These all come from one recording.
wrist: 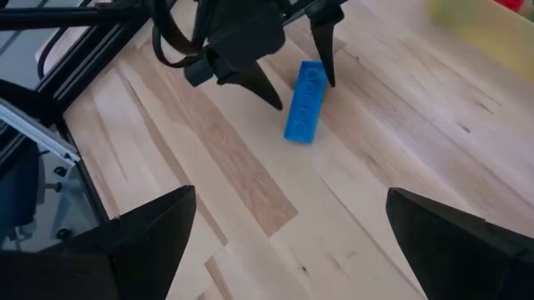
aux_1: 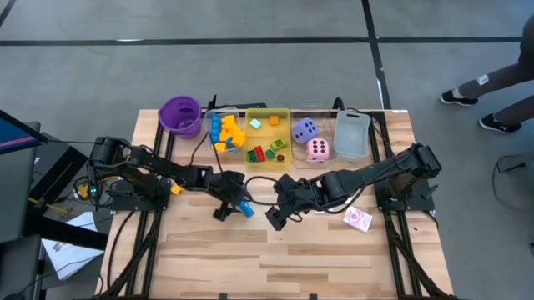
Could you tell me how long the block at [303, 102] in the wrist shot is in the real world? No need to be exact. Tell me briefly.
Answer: Approximately 10 centimetres.
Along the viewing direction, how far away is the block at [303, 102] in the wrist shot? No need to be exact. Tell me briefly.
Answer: About 31 centimetres from the camera.
